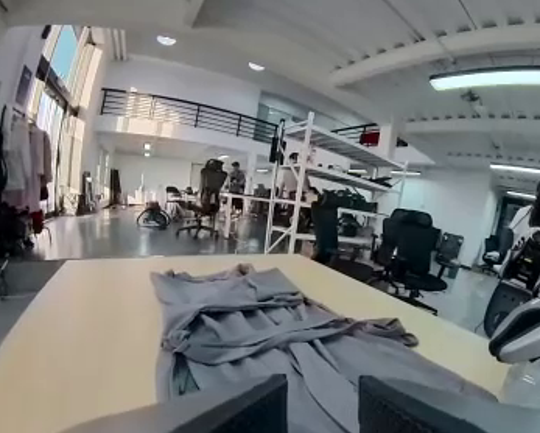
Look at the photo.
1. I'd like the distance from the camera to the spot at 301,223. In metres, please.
2.890 m
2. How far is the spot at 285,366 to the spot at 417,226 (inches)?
102.5 in
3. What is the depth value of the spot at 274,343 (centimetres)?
36.5 cm
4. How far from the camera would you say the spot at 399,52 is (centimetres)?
210.4 cm
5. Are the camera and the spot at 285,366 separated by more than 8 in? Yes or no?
yes
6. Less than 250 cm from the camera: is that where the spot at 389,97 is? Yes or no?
no
